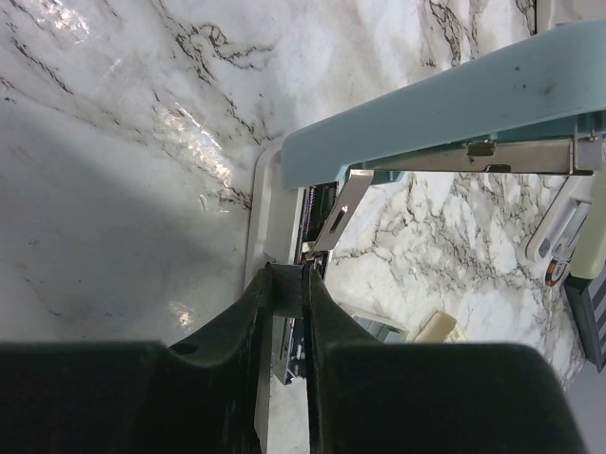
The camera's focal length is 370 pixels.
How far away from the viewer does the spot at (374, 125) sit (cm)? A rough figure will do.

9

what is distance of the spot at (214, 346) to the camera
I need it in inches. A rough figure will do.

3

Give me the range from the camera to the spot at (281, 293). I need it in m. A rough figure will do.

0.14

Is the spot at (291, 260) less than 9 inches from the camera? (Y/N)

Y

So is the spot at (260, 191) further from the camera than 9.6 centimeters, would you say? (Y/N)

Y

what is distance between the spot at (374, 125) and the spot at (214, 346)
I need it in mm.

65

